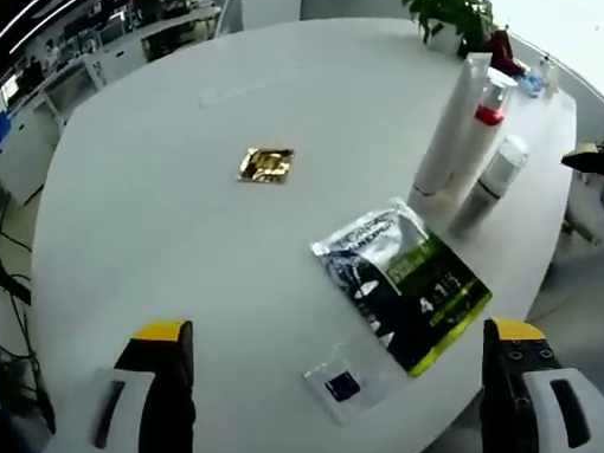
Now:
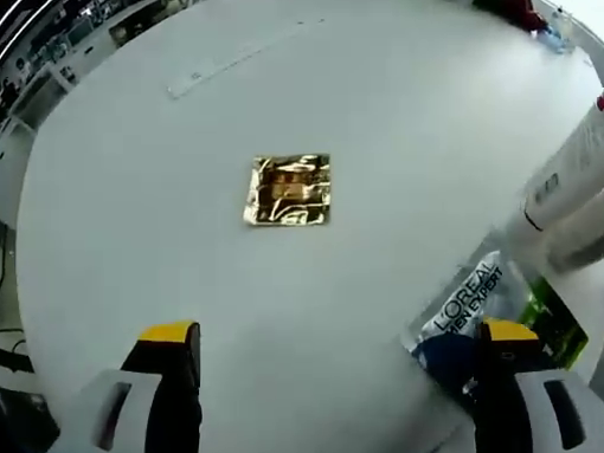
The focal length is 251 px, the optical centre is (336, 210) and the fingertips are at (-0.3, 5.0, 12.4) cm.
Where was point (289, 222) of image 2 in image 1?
[262, 181]
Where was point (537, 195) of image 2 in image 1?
[422, 170]
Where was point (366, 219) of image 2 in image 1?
[307, 184]
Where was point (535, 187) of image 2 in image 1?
[423, 166]
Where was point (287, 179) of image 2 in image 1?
[266, 159]
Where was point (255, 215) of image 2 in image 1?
[242, 175]
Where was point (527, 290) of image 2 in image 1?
[418, 238]
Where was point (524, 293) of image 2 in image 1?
[414, 239]
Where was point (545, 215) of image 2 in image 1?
[427, 182]
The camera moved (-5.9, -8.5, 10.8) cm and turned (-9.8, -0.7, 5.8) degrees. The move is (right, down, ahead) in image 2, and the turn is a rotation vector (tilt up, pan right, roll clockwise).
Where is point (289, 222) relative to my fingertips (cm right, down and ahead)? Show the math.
Same point in image 1: (262, 181)
Lens distortion: small
Without the rotation = (262, 181) rotated by (9.8, 0.7, -5.8) degrees = (258, 144)
Parallax in y = 144 - 222 = -78 px
Pixels from centre = 144 - 210 = -66 px
Depth = (focal length * move down - pixels from centre * move ahead) / parallax = (251 * (-8.5) - (-66) * 10.8) / (-78) = (-2133.5 - (-712.8)) / (-78) = -1420.7 / (-78) = 18.2 cm
Right of the camera = (x - centre x) * depth / focal length = (289 - 336) * 18.2 / 251 = -3.4 cm
Down from the camera = (y - centre y) * depth / focal length = (222 - 210) * 18.2 / 251 = 0.9 cm
From the fingertips = (right, down, depth) - fingertips = (-3.4, 0.9, 18.2) - (-0.3, 5.0, 12.4) = (-3.1, -4.1, 5.8) cm
Would the fingertips close on that exact spot? no
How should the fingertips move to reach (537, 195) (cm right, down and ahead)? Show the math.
Same point in image 1: (422, 170)
Lens distortion: too large to triangulate
Estimated depth: about 13.5 cm
Right of the camera: about 14.1 cm
Down from the camera: about -1.0 cm
From the fingertips = (right, down, depth) - fingertips = (14.1, -1.0, 13.5) - (-0.3, 5.0, 12.4) = (14.4, -6.0, 1.1) cm
Would the fingertips close on that exact spot? no
